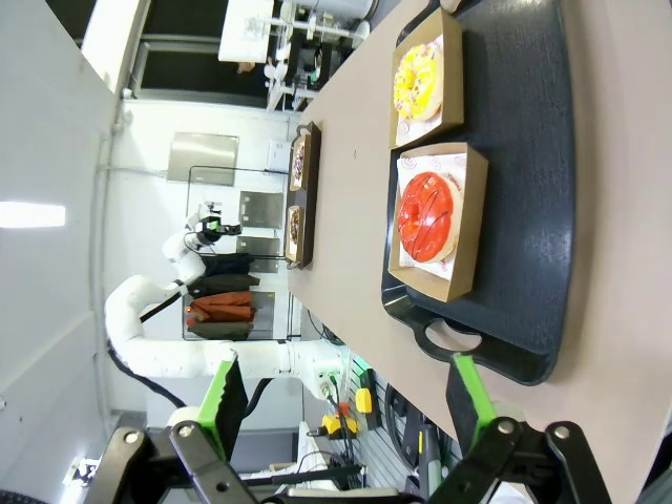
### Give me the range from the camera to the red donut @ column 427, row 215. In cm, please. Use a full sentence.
The estimated depth of the red donut @ column 427, row 215 from the camera is 37.2 centimetres.

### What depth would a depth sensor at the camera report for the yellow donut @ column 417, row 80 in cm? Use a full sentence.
From the lens, the yellow donut @ column 417, row 80 is about 39.5 centimetres away.

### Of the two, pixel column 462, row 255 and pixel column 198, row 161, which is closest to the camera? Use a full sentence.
Of pixel column 462, row 255 and pixel column 198, row 161, the camera is closer to pixel column 462, row 255.

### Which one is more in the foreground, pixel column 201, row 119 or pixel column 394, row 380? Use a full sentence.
Of pixel column 201, row 119 and pixel column 394, row 380, the camera is closer to pixel column 394, row 380.

